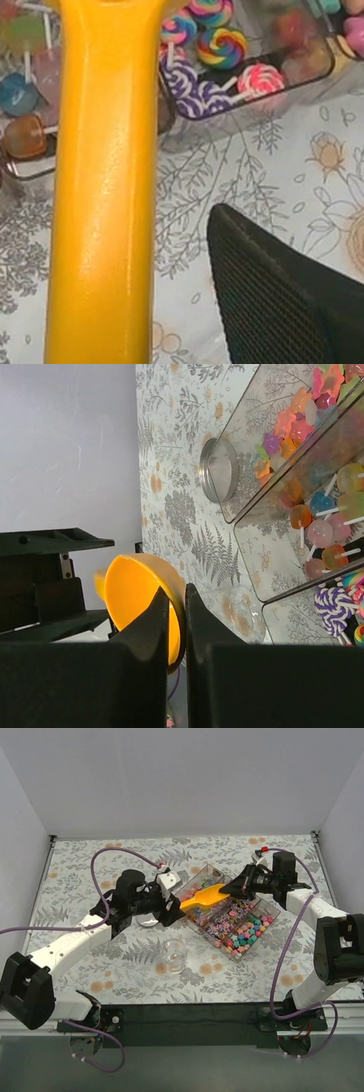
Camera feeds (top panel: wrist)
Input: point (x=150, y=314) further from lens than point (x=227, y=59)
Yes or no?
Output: No.
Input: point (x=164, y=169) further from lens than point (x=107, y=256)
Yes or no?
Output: Yes.
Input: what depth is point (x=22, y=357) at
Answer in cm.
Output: I'd estimate 30.0 centimeters.
